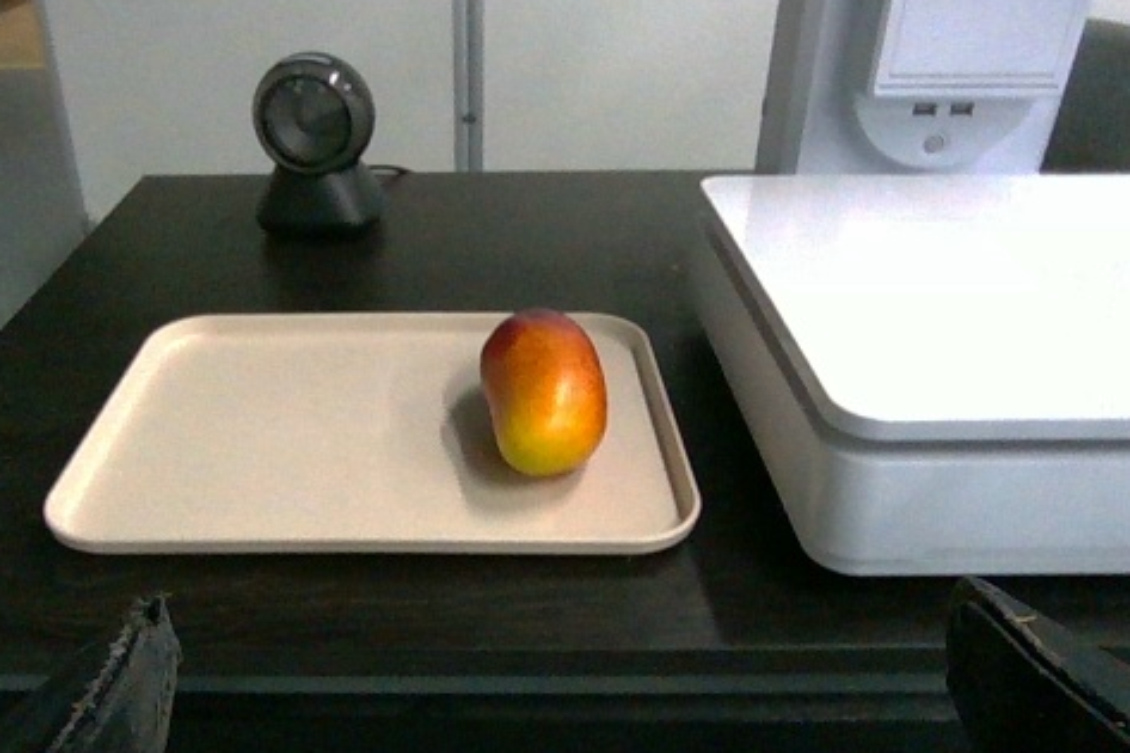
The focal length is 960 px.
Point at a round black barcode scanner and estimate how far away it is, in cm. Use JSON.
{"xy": [316, 144], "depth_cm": 72.5}
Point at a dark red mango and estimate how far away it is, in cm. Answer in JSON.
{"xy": [543, 393], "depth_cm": 45.1}
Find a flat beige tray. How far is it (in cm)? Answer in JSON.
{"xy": [306, 450], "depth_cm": 49.3}
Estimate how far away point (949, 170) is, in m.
0.66
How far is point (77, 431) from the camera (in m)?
0.52
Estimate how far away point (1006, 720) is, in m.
0.09
